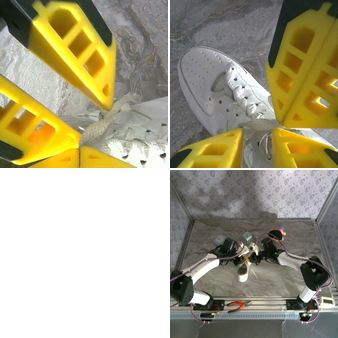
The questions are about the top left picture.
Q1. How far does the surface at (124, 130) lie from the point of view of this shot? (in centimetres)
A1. 13.6 centimetres

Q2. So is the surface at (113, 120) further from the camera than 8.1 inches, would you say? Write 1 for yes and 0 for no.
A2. 0

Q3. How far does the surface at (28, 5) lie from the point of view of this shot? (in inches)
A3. 2.7 inches

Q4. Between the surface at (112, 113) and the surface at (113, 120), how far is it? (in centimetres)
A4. 0.9 centimetres

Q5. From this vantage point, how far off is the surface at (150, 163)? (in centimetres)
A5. 12.3 centimetres

